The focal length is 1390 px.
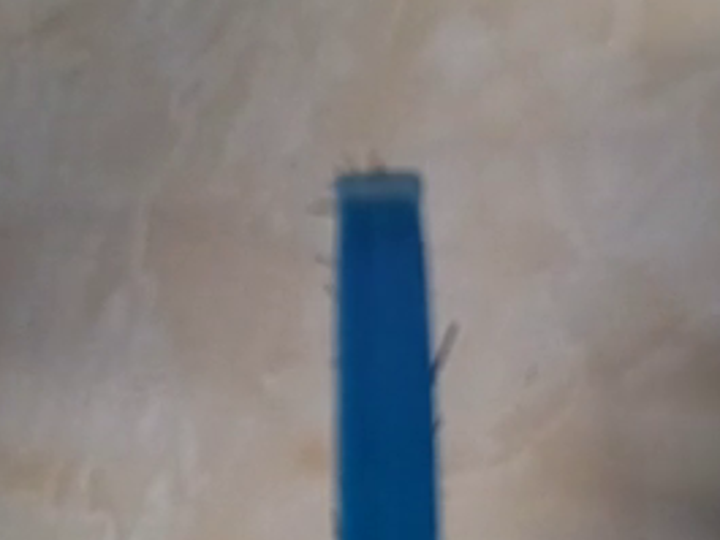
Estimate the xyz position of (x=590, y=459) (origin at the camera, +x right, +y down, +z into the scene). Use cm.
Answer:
(3.7, 3.1, 22.1)

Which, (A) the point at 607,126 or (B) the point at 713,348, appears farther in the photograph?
(A) the point at 607,126

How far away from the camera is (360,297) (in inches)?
5.24

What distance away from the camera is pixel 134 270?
32.0cm

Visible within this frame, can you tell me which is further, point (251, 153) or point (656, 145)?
point (251, 153)

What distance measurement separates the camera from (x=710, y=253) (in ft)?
0.72

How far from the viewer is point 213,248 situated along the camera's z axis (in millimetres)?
303

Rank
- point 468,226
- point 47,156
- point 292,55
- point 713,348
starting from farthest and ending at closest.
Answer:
point 47,156
point 292,55
point 468,226
point 713,348

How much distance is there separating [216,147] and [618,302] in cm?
11.9

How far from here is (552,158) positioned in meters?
0.25

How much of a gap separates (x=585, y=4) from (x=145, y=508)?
0.14 meters

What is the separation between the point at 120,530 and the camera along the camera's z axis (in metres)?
0.29

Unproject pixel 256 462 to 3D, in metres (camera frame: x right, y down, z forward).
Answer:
(-0.020, 0.038, 0.272)

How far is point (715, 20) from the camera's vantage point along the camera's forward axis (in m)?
0.23

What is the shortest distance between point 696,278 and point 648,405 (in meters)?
0.02

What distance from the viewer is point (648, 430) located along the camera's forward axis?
0.710 feet

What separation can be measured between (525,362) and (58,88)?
7.31 inches

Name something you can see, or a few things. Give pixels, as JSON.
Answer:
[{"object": "brush", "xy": [392, 533]}]
